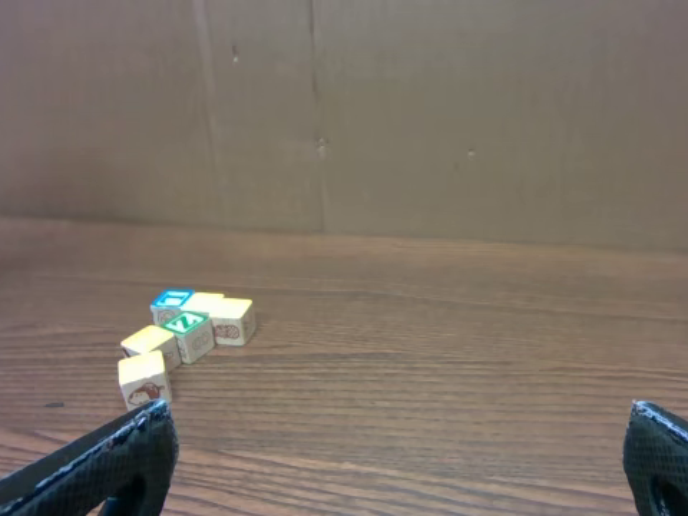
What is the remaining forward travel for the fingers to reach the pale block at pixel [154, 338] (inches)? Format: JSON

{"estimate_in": 9.4}

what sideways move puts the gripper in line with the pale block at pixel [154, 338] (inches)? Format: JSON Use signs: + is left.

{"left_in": 7.8}

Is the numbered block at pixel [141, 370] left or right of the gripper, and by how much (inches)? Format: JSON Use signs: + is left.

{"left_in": 7.4}

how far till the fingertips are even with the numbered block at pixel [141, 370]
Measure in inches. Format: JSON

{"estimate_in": 7.8}

